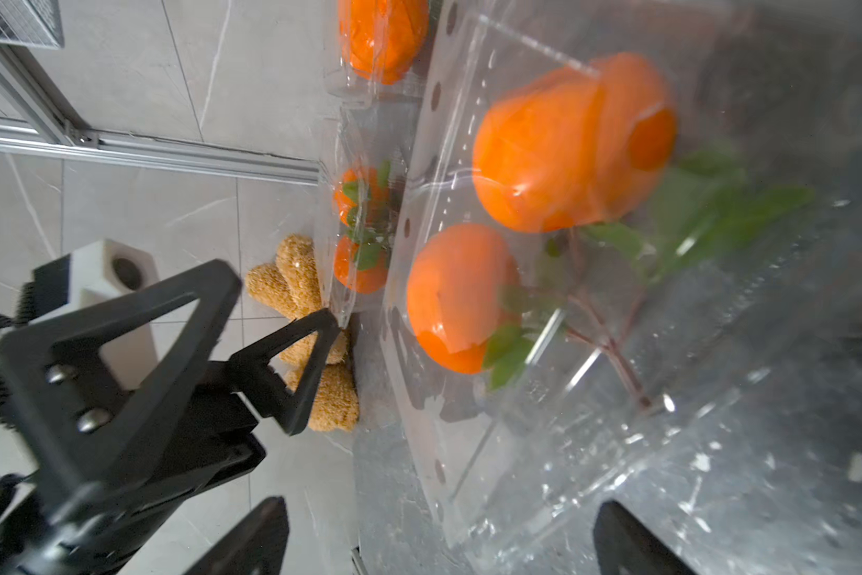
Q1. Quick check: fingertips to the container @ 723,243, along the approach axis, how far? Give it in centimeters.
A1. 4.8

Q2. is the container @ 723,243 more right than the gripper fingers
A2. Yes

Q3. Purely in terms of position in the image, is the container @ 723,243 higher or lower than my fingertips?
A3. Higher

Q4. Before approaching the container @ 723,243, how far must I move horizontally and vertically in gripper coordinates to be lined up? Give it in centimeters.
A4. 8.8 right; 5.7 up

